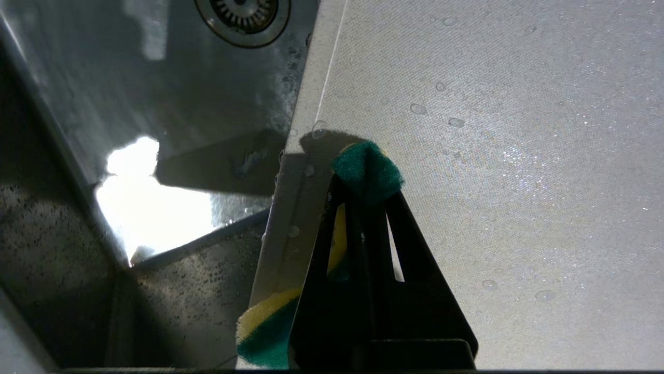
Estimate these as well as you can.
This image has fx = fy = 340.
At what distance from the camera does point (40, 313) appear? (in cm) About 21.7 cm.
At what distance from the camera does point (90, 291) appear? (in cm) About 29.9 cm.
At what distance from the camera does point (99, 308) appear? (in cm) About 30.6 cm.
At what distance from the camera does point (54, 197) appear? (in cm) About 30.4 cm.
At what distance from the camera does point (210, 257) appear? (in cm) About 40.9 cm.
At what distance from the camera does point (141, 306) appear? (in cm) About 35.0 cm.
